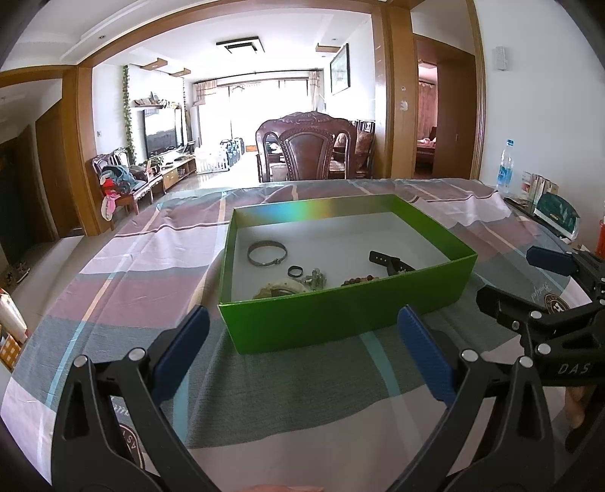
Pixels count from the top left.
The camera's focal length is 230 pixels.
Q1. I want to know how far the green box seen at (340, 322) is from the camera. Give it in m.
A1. 0.202

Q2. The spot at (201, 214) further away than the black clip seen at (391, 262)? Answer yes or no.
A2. yes

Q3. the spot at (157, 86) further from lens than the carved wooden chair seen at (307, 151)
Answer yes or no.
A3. yes

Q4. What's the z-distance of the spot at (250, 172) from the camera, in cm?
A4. 403.2

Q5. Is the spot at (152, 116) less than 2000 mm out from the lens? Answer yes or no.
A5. no

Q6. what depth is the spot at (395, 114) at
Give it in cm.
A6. 187.4

